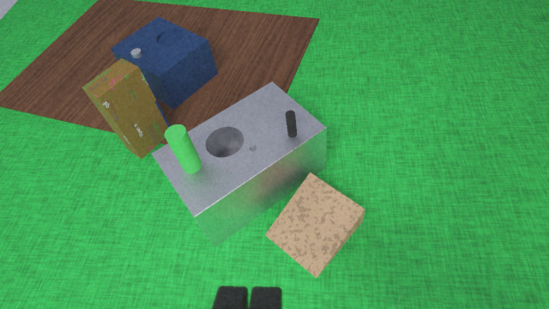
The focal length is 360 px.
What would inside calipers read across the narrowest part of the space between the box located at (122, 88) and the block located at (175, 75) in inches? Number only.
1

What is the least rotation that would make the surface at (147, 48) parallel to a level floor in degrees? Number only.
0

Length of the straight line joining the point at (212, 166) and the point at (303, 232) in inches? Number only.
4

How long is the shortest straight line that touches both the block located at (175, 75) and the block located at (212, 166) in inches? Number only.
4

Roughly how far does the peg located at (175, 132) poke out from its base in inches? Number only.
2

